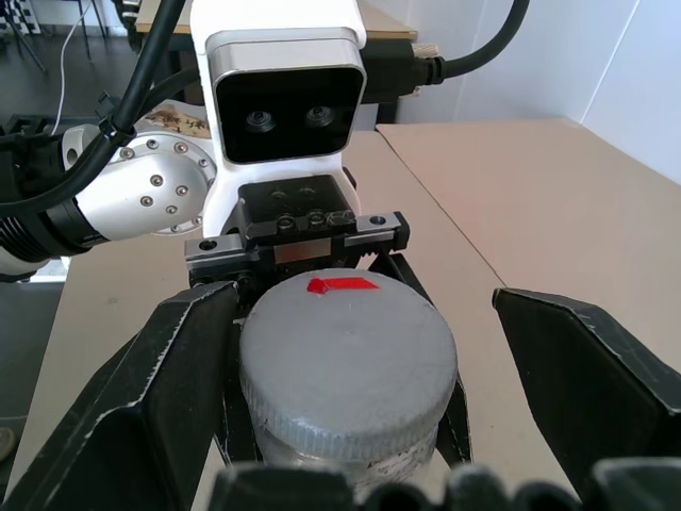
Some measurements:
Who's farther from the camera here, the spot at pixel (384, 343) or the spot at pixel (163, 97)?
The spot at pixel (163, 97) lies farther out.
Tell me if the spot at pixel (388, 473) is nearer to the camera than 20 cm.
Yes.
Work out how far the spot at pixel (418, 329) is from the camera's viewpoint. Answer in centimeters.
Somewhere near 9.5 cm.
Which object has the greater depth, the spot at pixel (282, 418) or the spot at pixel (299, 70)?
My answer is the spot at pixel (299, 70).
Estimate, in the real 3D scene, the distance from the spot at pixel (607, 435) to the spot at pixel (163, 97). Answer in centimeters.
Roughly 14.8 cm in a straight line.
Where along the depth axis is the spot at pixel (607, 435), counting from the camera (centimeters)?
Roughly 6.6 cm from the viewpoint.
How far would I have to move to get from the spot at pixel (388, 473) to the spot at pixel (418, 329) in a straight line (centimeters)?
About 3.0 cm apart.
